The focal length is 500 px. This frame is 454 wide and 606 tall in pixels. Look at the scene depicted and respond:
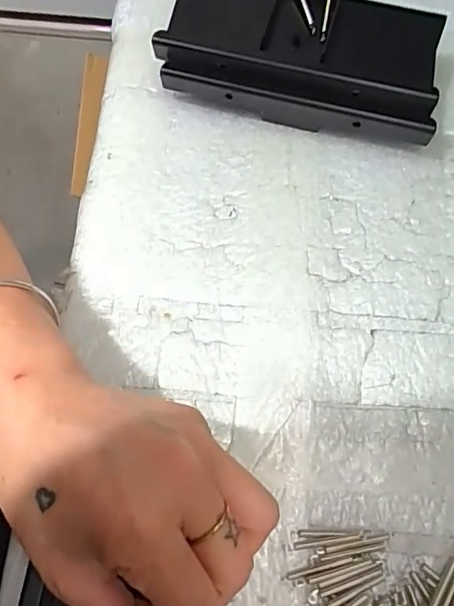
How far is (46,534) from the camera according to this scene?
0.17 metres

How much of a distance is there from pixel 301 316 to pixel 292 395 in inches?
1.78

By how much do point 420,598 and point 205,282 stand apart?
7.47 inches

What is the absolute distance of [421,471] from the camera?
0.25m

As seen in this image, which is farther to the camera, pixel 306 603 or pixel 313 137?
pixel 313 137

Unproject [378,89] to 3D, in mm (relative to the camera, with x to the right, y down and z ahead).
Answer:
(85, -120, 291)

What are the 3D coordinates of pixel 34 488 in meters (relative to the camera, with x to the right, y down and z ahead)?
(-0.067, 0.065, 0.172)

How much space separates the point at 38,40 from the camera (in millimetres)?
1505

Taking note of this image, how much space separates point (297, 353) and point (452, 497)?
0.337 ft

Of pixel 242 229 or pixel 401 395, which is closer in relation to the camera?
pixel 401 395

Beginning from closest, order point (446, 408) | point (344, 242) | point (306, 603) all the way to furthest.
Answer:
point (306, 603) < point (446, 408) < point (344, 242)

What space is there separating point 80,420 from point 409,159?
255mm

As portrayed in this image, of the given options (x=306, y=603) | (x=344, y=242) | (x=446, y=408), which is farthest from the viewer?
(x=344, y=242)

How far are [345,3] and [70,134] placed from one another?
115.0 cm

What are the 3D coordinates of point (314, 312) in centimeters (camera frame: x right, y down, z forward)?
(4.9, 0.5, 28.4)

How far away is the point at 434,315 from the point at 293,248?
0.286 ft

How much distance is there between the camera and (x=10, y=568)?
235 mm

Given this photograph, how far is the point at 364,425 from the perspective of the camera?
260mm

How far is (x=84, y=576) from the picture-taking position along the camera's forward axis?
177 millimetres

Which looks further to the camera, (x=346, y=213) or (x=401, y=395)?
(x=346, y=213)

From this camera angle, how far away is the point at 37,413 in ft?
0.61

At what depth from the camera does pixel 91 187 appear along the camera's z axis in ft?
1.04

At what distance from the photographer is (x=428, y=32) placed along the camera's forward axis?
31.5 centimetres
